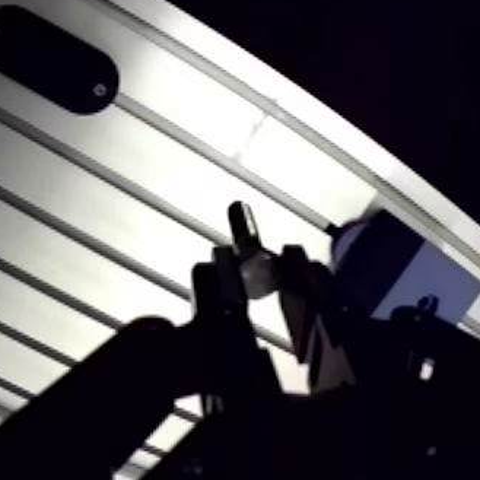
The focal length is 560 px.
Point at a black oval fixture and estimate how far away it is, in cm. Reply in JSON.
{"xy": [28, 50], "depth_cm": 34.7}
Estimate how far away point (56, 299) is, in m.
0.418
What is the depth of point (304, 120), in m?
0.383
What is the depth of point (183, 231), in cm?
40.6
